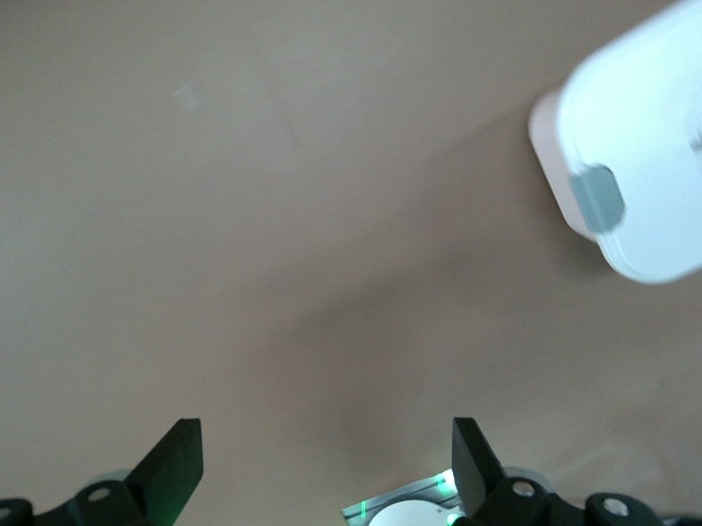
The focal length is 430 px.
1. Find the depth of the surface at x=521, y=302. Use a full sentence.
Looking through the camera, the surface at x=521, y=302 is about 56.8 centimetres away.
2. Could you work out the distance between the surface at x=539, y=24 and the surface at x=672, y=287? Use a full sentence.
The vector from the surface at x=539, y=24 to the surface at x=672, y=287 has a length of 38.8 centimetres.
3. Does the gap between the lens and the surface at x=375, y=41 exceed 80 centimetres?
No
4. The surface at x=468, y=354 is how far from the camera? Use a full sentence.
The surface at x=468, y=354 appears at a camera distance of 59.3 centimetres.
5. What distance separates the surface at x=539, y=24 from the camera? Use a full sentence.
The z-distance from the camera to the surface at x=539, y=24 is 45.7 centimetres.
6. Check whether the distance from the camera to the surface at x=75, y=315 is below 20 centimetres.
No
